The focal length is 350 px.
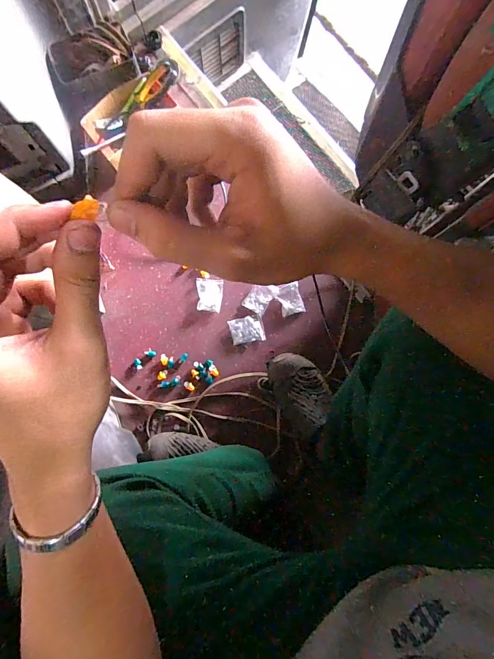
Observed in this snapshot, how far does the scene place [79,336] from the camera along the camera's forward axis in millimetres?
173

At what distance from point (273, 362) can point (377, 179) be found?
411 millimetres

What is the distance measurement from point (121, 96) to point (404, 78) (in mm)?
638

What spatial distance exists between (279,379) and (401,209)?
16.19 inches

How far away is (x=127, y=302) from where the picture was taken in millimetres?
807

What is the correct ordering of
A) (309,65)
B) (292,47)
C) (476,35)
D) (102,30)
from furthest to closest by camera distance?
(309,65) > (292,47) > (102,30) > (476,35)

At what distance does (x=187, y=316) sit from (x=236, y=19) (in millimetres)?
932

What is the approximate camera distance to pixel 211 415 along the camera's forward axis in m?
0.770

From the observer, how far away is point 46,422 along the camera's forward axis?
0.175 meters

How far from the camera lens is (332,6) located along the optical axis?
6.897ft

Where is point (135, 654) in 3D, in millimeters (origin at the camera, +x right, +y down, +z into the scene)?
(-77, 225, 245)

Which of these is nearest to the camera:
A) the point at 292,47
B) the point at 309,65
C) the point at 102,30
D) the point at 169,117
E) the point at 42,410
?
the point at 169,117

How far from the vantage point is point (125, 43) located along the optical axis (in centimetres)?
74.8

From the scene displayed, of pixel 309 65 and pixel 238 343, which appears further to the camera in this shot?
pixel 309 65

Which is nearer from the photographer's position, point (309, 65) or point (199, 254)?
point (199, 254)

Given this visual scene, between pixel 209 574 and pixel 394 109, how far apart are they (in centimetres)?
55.2

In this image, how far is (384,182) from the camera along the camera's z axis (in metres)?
0.470

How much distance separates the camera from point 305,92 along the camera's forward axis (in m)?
1.479

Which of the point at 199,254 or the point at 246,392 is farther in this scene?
the point at 246,392

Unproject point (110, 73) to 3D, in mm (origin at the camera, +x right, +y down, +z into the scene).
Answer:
(-291, -544, 751)

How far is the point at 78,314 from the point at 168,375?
0.625 metres

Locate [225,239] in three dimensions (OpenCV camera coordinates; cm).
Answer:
(-1.1, -4.4, 17.5)

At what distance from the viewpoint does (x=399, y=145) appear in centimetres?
43.5
